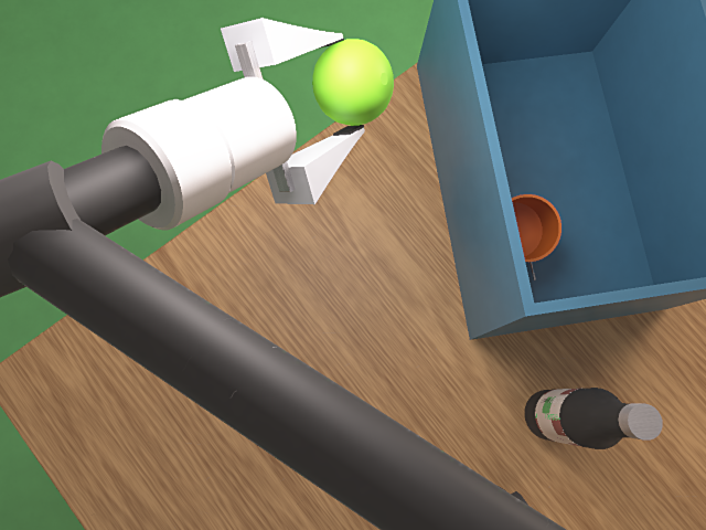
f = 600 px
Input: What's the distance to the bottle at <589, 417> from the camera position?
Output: 56.8 cm
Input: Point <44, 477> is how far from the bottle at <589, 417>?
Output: 126.0 cm
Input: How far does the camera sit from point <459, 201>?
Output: 70.2 cm
